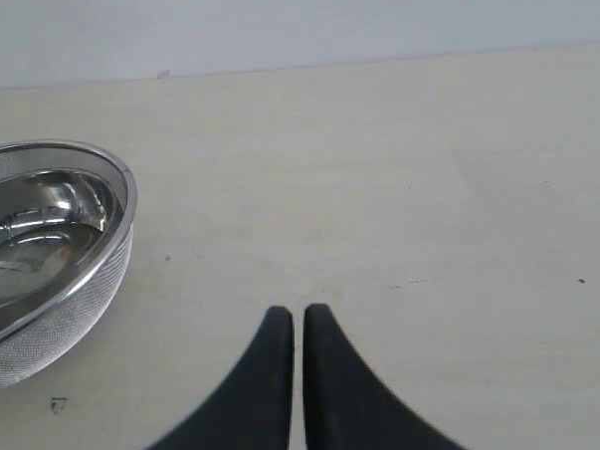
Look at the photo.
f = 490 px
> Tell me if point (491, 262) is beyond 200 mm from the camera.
Yes
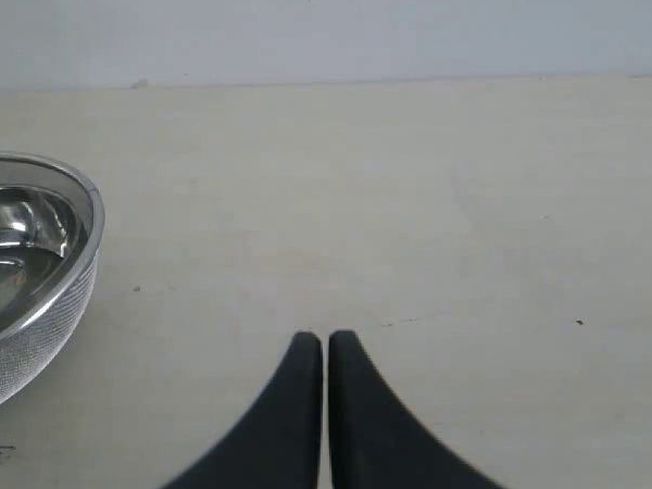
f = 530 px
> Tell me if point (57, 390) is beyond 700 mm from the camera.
No
